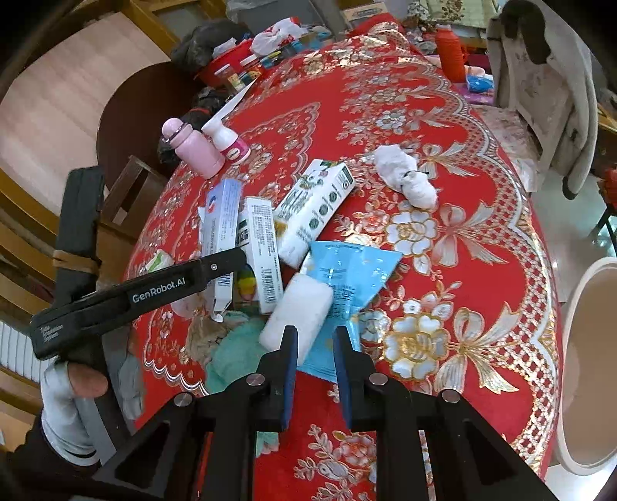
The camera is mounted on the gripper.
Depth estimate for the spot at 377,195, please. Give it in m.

~0.234 meters

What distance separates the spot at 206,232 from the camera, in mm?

~196 millimeters

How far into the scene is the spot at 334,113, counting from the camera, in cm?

~35.5 centimeters

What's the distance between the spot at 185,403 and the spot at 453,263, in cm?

~19.9 centimeters

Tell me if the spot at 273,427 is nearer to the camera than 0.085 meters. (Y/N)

Y

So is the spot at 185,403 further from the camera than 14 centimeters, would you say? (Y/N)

N

